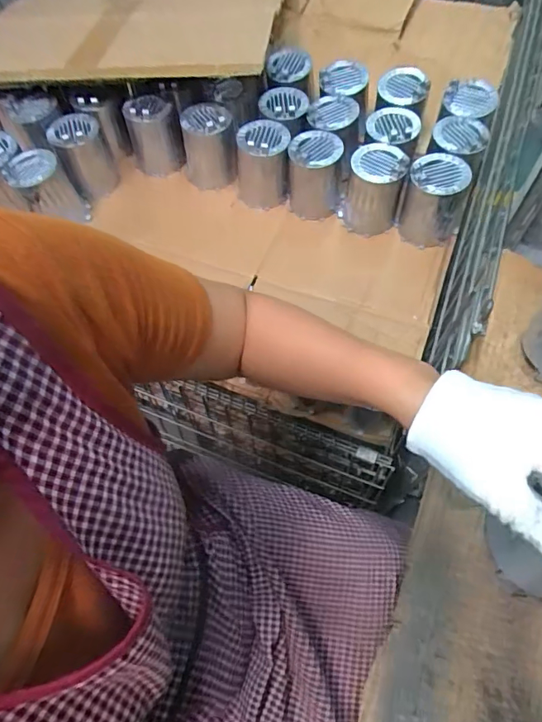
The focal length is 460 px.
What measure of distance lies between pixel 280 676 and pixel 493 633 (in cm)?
24.2

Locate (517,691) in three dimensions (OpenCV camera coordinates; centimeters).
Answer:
(19.8, 26.6, 37.0)

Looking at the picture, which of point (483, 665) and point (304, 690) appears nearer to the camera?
point (483, 665)

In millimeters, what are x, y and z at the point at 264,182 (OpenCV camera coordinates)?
(-11, -323, 834)

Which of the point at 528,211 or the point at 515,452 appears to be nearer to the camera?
the point at 515,452

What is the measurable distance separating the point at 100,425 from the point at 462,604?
0.34 metres

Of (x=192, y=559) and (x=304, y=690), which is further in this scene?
(x=304, y=690)

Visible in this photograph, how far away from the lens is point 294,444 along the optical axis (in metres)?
0.88

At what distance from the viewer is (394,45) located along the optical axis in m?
1.02

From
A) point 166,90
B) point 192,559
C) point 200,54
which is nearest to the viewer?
point 192,559

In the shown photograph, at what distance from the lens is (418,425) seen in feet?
0.98

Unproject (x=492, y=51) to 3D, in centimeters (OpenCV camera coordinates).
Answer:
(53.7, -74.9, 111.3)

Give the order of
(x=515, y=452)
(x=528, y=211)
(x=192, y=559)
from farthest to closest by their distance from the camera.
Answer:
1. (x=528, y=211)
2. (x=192, y=559)
3. (x=515, y=452)

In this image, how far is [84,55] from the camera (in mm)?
958

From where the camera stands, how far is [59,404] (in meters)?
0.25

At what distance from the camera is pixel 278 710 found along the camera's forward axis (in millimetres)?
493

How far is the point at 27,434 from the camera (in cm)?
23.7

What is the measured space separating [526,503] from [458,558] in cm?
17.1

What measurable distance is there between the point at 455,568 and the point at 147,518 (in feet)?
0.90

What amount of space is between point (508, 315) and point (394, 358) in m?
0.26

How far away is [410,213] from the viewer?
704 millimetres

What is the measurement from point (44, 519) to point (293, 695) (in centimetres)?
41.8

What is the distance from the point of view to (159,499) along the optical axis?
0.32 meters
